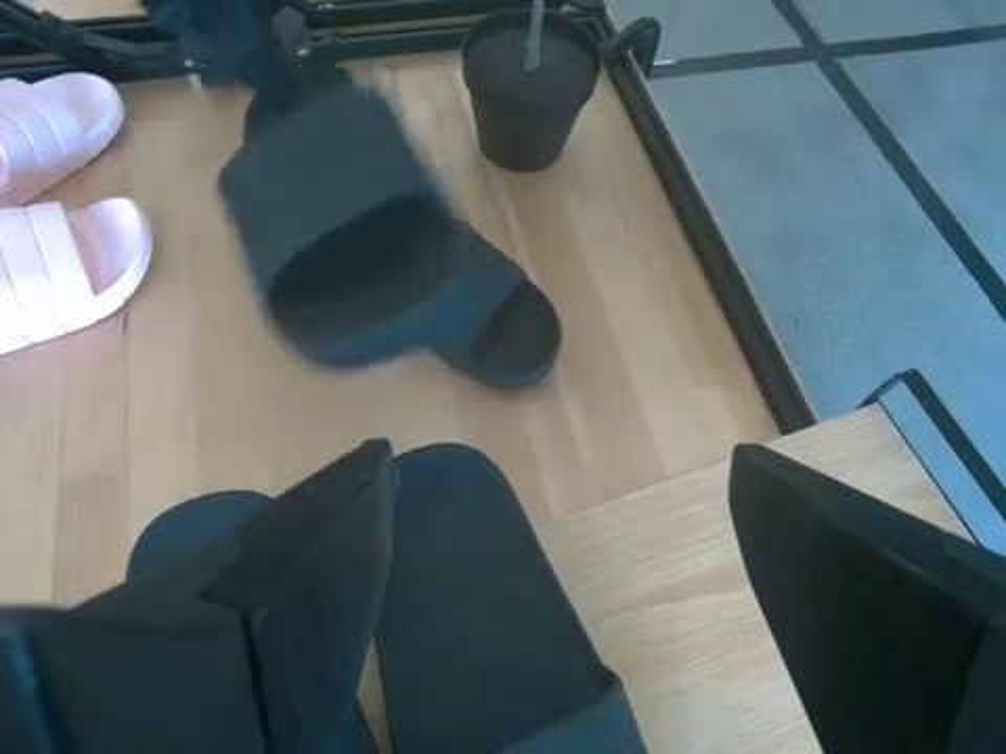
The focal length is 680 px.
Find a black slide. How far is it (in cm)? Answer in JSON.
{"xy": [384, 281], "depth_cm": 25.9}
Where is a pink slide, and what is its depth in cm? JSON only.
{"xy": [45, 271], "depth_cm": 49.4}
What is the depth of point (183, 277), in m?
0.56
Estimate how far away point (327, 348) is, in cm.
25.6
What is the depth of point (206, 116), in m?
0.65
